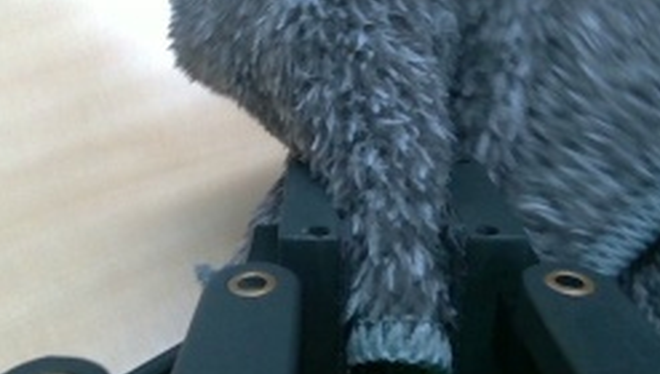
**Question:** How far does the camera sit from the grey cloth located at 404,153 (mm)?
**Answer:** approximately 91 millimetres

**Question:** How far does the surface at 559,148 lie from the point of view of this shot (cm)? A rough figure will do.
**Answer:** approximately 12 centimetres

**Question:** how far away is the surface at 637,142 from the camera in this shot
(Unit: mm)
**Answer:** approximately 116 millimetres

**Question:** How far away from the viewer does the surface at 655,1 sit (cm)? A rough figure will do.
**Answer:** approximately 12 centimetres

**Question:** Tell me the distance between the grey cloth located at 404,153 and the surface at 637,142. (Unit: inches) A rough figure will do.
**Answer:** approximately 2 inches

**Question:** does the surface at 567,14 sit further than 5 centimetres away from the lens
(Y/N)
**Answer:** Y

